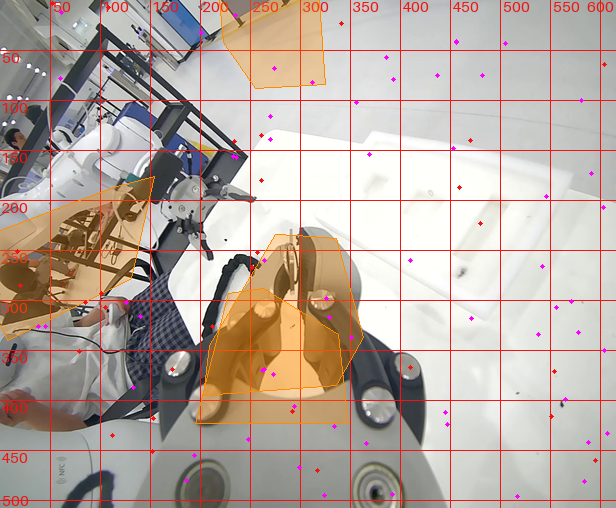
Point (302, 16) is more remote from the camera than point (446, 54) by 1.24 m.
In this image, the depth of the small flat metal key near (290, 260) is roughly 0.11 m.
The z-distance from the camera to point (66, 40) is 3.54 m.
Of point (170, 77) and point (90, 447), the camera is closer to point (90, 447).
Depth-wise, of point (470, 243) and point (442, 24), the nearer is point (470, 243).
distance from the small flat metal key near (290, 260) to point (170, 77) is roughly 6.41 m
